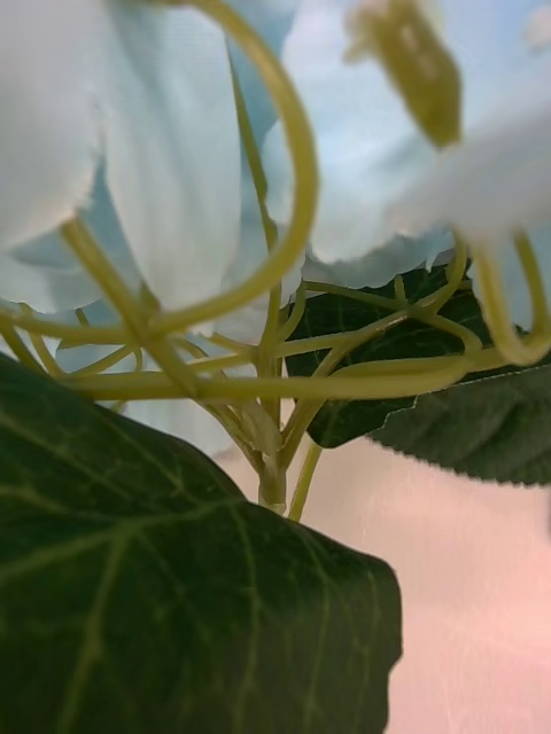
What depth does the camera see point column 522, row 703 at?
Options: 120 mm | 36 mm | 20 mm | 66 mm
120 mm

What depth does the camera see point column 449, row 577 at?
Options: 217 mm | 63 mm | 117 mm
117 mm

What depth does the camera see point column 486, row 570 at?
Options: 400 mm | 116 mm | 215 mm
116 mm

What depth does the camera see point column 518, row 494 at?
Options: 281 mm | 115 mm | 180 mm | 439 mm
115 mm

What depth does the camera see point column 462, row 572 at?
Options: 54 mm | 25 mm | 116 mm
116 mm

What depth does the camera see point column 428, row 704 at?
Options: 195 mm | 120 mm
120 mm

